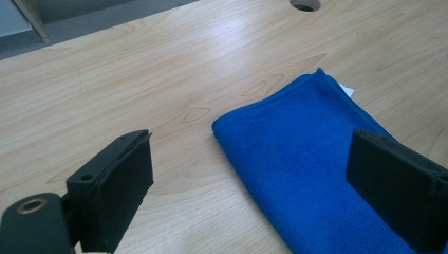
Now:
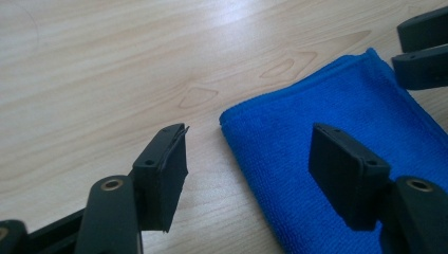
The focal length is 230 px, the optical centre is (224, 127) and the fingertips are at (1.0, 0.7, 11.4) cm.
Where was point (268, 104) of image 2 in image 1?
[245, 113]
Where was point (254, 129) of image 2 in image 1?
[235, 131]
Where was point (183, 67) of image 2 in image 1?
[184, 93]
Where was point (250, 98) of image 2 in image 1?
[233, 110]
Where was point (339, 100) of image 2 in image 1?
[300, 107]
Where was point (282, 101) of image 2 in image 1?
[255, 110]
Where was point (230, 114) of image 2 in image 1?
[218, 122]
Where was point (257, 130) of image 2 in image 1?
[236, 131]
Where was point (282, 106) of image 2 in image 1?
[255, 114]
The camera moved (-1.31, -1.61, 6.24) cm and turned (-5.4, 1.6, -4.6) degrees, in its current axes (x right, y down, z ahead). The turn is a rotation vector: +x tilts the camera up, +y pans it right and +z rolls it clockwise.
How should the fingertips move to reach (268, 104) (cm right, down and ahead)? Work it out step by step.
Same point in image 1: (245, 113)
Lens distortion: small
With the camera's turn undone = (245, 113) rotated by (5.4, -1.6, 4.6) degrees = (241, 93)
Disparity in x = 241 - 268 = -27 px
Pixels from centre = 241 - 224 = 17 px
Depth = (focal length * move right - pixels from centre * move ahead) / disparity = (230 * (-1.31) - 17 * 6.24) / (-27) = (-301.3 - 106.08) / (-27) = -407.38 / (-27) = 15.1 cm
Right of the camera = (x - centre x) * depth / focal length = (268 - 224) * 15.1 / 230 = 2.9 cm
Down from the camera = (y - centre y) * depth / focal length = (104 - 127) * 15.1 / 230 = -1.5 cm
From the fingertips = (right, down, depth) - fingertips = (2.9, -1.5, 15.1) - (1.0, 0.7, 11.4) = (1.9, -2.2, 3.7) cm
If I closed now, would that point be between the fingertips? no
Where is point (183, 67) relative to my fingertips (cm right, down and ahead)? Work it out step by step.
Same point in image 1: (184, 93)
Lens distortion: small
With the camera's turn undone = (184, 93) rotated by (5.4, -1.6, 4.6) degrees = (180, 67)
Disparity in x = 180 - 183 = -3 px, too small to triangulate
Estimated depth ≈ 18.1 cm
Right of the camera = (x - centre x) * depth / focal length = (183 - 224) * 18.1 / 230 = -3.2 cm
Down from the camera = (y - centre y) * depth / focal length = (67 - 127) * 18.1 / 230 = -4.7 cm
From the fingertips = (right, down, depth) - fingertips = (-3.2, -4.7, 18.1) - (1.0, 0.7, 11.4) = (-4.2, -5.4, 6.7) cm
If I closed now, would that point be between the fingertips? no
